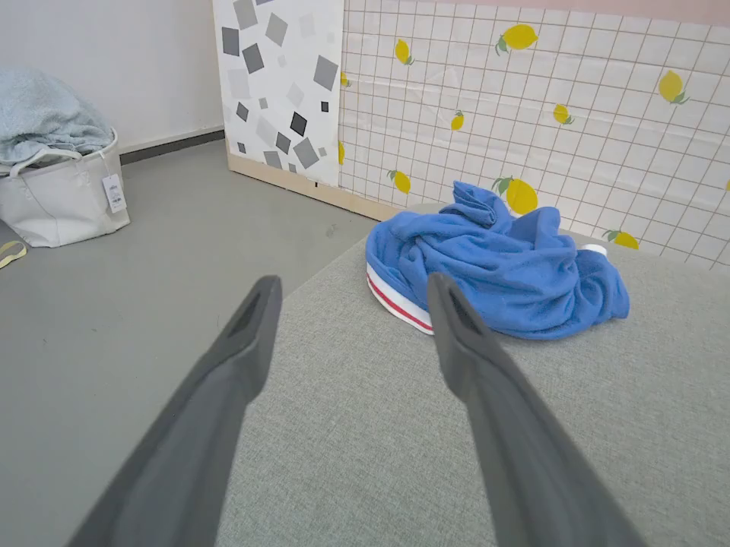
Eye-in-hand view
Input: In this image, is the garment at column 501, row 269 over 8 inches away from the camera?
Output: Yes.
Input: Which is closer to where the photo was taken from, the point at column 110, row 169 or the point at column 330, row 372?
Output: The point at column 330, row 372.
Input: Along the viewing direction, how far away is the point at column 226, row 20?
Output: Around 44.7 inches.
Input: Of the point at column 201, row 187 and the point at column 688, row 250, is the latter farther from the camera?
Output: No.
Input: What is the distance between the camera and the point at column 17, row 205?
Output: Around 35.7 inches.
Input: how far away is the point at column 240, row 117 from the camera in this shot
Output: Around 51.1 inches.
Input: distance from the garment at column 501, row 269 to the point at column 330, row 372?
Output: Around 5.8 inches.
